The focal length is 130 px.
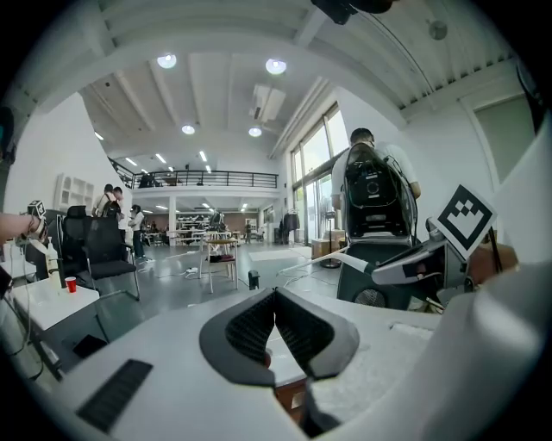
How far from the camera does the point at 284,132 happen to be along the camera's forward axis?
4506 millimetres

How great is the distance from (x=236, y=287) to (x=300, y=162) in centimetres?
477.2

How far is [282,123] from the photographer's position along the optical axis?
4.726 m

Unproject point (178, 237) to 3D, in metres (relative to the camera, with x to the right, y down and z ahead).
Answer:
(-4.103, 0.648, 4.726)

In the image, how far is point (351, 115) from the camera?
86.97 inches

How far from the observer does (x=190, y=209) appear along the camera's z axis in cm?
571.9

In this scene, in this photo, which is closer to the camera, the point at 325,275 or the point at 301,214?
the point at 325,275

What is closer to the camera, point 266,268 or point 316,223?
point 266,268

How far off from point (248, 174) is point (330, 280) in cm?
556.0

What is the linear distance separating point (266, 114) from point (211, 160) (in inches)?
132.59

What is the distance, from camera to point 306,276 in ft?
6.667

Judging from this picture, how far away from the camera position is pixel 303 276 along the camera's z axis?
207.1 centimetres

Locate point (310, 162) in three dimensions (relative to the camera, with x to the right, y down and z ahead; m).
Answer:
(1.240, -2.120, 4.316)

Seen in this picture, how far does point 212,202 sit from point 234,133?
11.497 feet

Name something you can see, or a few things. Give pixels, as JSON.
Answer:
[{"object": "squeegee", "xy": [345, 257]}]

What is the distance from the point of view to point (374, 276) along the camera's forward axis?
0.562 feet

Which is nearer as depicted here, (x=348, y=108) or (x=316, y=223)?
(x=348, y=108)

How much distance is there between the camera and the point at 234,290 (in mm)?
1554
